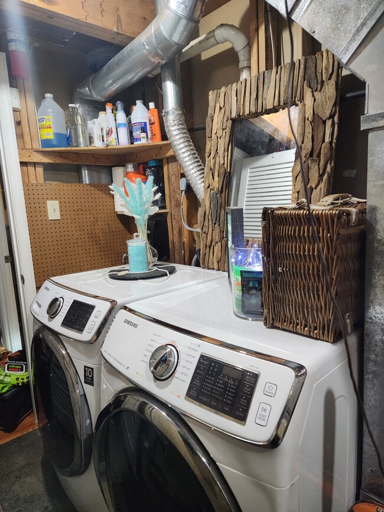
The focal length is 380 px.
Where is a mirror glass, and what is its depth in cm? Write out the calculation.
Pixel: (262, 165)
Endpoints: (249, 237), (272, 113)
Span in the image = √((272 - 249)² + (237 - 113)²) = 126 px
Physical span ≈ 46.4 cm
Distance = focal length · physical span / span in the image = 380 · 46.4 / 126 = 139.9 cm
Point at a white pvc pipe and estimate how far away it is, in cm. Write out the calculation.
Pixel: (217, 39)
Endpoints: (149, 75), (249, 45)
Span in the image = √((249 - 149)² + (75 - 45)²) = 104 px
Physical span ≈ 41.0 cm
Distance = focal length · physical span / span in the image = 380 · 41.0 / 104 = 149.8 cm
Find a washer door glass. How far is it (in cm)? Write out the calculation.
Pixel: (61, 405)
Endpoints: (43, 328), (76, 474)
Span in the image = √((76 - 43)² + (474 - 328)²) = 150 px
Physical span ≈ 50.8 cm
Distance = focal length · physical span / span in the image = 380 · 50.8 / 150 = 128.7 cm
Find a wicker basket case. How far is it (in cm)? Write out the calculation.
Pixel: (305, 270)
Endpoints: (306, 335), (325, 198)
Span in the image = √((325 - 306)² + (335 - 198)²) = 138 px
Physical span ≈ 32.3 cm
Distance = focal length · physical span / span in the image = 380 · 32.3 / 138 = 88.9 cm
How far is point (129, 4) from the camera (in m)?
1.738
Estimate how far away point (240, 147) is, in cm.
148.0
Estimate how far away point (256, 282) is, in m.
1.002
